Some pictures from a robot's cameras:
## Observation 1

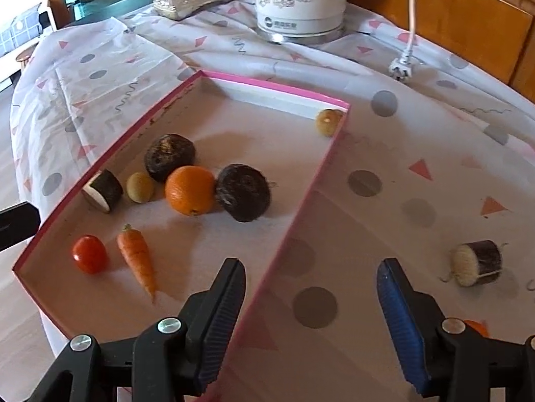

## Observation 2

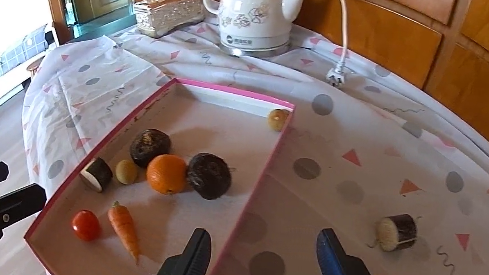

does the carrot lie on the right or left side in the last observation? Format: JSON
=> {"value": "left"}
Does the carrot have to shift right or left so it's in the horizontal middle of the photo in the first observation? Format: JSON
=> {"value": "right"}
